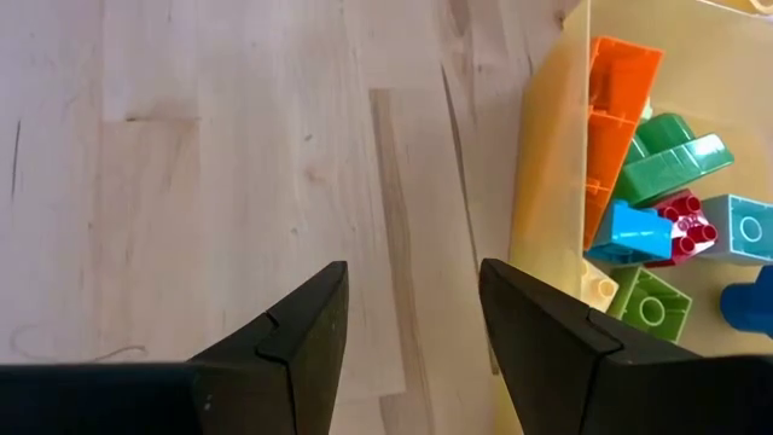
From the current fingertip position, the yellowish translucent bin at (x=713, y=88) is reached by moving 185 mm right, 46 mm up and 149 mm forward.
